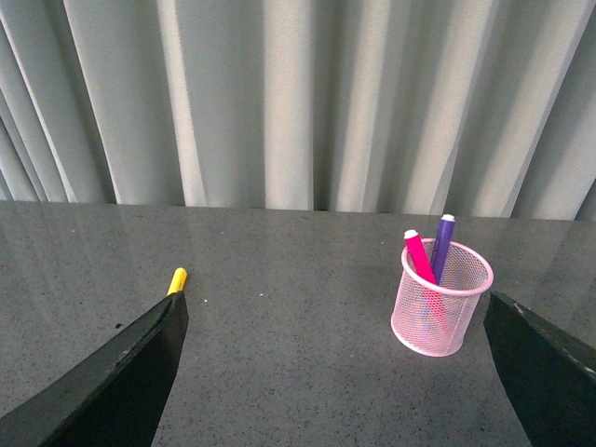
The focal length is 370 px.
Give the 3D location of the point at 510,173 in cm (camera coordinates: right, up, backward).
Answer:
(36.2, 9.4, -62.7)

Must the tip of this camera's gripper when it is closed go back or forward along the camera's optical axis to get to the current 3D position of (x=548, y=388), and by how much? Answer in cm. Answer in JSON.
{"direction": "back", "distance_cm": 2.4}

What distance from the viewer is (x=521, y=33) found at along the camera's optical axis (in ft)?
1.758

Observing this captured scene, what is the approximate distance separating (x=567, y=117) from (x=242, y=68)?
1.728ft

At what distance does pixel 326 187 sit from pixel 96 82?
0.399m

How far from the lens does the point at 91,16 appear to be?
491 millimetres

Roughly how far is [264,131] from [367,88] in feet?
0.573

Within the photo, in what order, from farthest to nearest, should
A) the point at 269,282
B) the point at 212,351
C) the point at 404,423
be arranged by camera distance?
the point at 269,282 → the point at 212,351 → the point at 404,423

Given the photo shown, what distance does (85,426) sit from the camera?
0.060 meters

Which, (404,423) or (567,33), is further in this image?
(567,33)

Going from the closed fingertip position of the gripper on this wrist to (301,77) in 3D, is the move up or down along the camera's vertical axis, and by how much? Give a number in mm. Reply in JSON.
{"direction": "up", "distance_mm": 240}

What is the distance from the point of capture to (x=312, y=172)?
63.7cm

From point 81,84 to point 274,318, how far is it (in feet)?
1.571

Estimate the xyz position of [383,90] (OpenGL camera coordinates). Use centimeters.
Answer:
(12.8, 20.7, -55.4)

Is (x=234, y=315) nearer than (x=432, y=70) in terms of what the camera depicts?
Yes

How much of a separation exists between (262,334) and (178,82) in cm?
38.2

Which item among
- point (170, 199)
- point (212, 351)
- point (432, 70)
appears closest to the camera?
point (212, 351)

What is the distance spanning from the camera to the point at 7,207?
0.648 meters

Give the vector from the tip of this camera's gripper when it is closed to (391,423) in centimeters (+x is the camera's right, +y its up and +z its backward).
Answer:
(7.5, -15.2, -22.7)

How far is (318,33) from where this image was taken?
20.77 inches

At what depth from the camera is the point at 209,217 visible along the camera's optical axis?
636 millimetres

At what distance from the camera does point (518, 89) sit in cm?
56.5

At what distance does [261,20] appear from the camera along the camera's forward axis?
0.521m

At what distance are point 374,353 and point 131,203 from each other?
0.504 meters

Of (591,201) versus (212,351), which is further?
(591,201)

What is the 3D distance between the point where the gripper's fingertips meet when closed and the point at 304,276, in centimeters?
40.5

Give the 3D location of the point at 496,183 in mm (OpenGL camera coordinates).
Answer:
(347, 78, -644)
